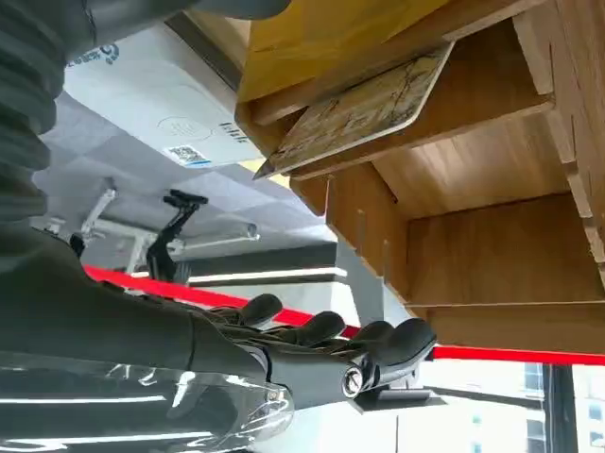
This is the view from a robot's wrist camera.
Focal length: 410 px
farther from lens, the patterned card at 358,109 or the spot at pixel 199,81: the spot at pixel 199,81
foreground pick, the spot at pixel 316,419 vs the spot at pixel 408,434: the spot at pixel 316,419
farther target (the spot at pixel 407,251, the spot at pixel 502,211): the spot at pixel 407,251
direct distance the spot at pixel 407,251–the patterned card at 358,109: 14.0 cm
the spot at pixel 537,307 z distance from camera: 20.0 cm
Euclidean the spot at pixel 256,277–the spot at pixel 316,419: 153.1 cm
